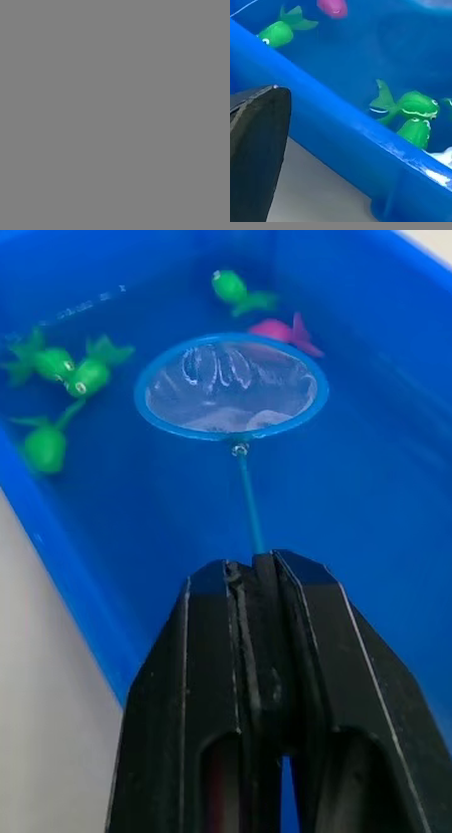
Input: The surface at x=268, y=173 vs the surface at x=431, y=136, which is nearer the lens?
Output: The surface at x=268, y=173
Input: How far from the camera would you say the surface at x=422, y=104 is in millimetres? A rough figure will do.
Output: 213 mm
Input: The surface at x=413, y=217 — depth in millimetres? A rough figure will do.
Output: 190 mm
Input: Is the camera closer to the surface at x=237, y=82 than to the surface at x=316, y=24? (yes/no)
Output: Yes
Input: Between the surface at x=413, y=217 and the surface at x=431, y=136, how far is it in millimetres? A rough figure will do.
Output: 48 mm
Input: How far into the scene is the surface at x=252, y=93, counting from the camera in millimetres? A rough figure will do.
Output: 88 mm
